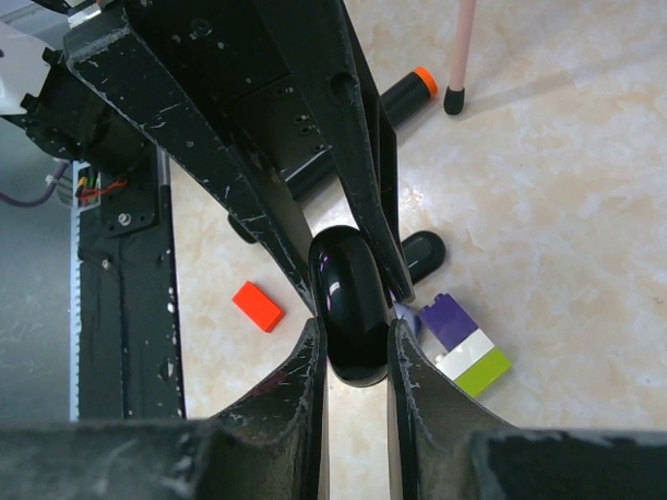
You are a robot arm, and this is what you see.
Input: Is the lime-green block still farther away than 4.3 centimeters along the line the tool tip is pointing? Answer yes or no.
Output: yes
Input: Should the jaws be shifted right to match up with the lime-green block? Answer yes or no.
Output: yes
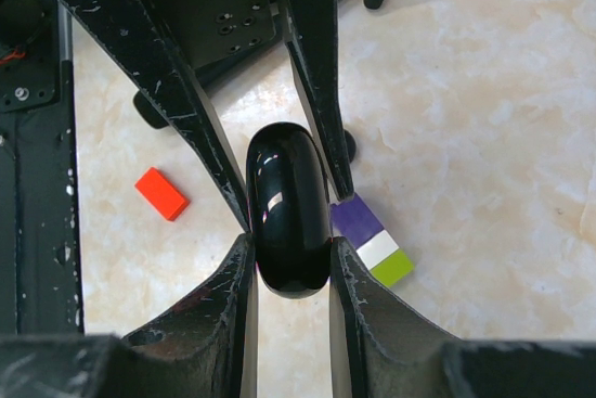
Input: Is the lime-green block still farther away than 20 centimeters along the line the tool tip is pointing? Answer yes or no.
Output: no
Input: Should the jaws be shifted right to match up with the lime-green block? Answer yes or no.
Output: yes
